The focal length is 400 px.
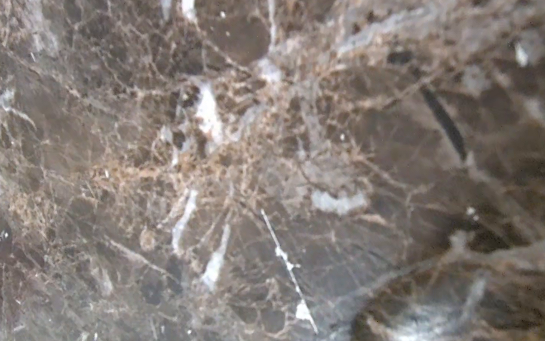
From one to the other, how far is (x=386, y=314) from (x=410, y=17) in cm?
6.3

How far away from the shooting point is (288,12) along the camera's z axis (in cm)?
9.9

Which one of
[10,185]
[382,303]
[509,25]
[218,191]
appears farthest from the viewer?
[10,185]

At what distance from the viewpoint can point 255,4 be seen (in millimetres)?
105

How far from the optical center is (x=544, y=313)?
0.069 metres

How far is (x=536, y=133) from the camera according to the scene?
0.066 metres

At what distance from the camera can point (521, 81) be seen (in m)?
0.067

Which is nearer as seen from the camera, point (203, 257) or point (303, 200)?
point (303, 200)

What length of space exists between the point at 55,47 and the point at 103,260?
0.075 m

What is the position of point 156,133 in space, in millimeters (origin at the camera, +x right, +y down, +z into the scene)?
(-35, -11, 138)

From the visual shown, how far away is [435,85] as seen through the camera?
0.078 m

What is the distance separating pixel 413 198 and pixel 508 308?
29 millimetres

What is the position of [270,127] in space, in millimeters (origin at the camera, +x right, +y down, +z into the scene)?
(1, -10, 108)

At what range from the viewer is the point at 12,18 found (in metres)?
0.184

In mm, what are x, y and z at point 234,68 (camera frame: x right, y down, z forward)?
(-9, -25, 113)

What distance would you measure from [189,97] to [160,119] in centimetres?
1.5

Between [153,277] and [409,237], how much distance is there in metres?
0.099

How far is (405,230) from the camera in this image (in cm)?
8.6

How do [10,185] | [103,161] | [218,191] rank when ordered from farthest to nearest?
[10,185]
[103,161]
[218,191]

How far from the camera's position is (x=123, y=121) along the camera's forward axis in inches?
5.84

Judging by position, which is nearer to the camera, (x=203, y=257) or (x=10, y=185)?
(x=203, y=257)

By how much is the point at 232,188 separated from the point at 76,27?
0.083 meters

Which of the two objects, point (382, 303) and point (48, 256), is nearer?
point (382, 303)
